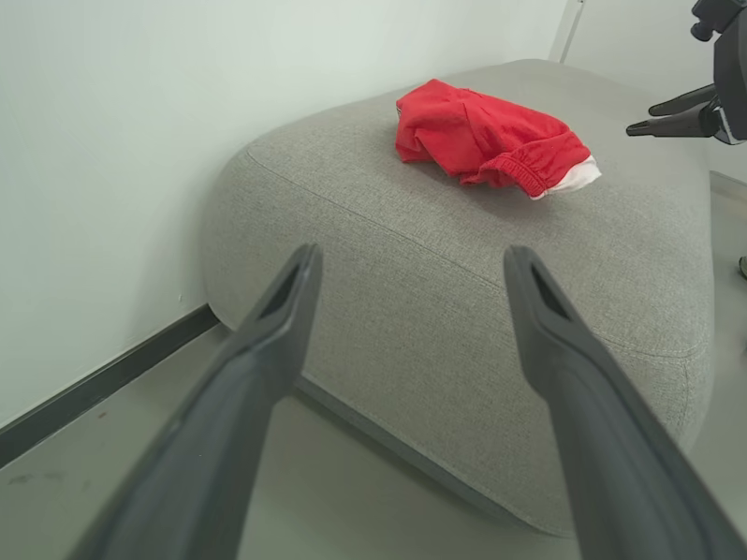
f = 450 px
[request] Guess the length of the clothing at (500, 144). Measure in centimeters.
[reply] roughly 20.2 cm
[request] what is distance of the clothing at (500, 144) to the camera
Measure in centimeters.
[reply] roughly 42.7 cm
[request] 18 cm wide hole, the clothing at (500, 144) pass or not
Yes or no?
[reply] yes
